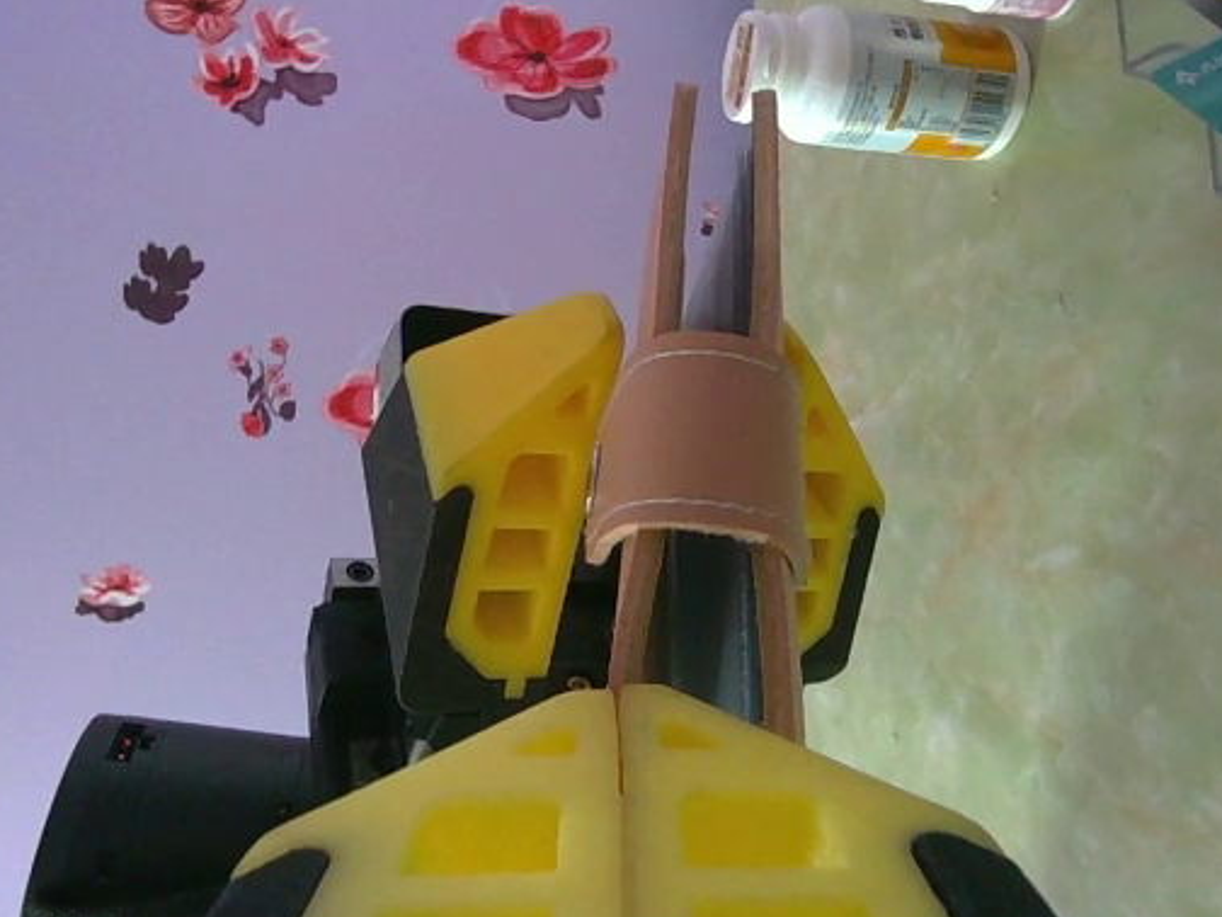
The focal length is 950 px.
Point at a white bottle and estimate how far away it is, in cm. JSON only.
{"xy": [861, 78], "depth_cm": 33.6}
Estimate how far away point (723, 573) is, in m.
0.103
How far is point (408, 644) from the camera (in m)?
0.151
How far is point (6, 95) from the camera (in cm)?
63.3
